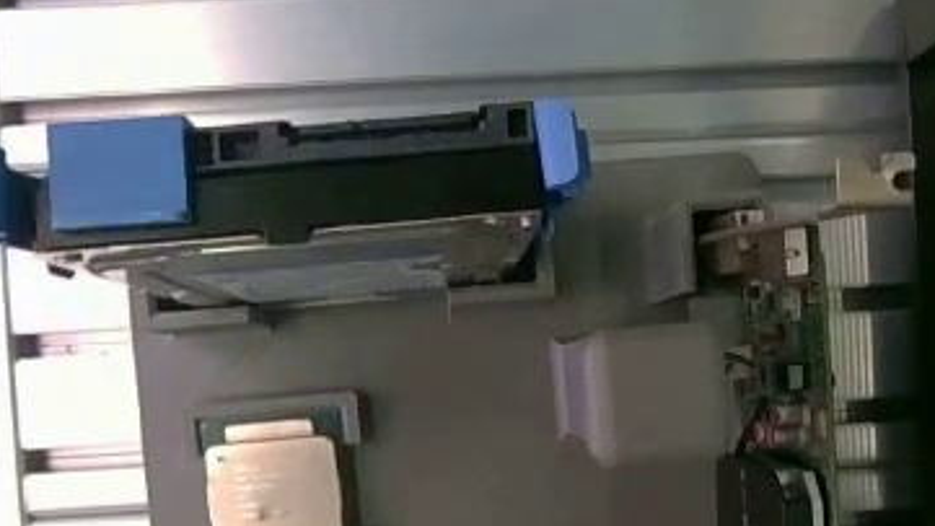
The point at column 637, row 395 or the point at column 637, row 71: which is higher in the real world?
point at column 637, row 395
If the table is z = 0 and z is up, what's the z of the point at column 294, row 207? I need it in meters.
0.152
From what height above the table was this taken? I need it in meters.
0.351
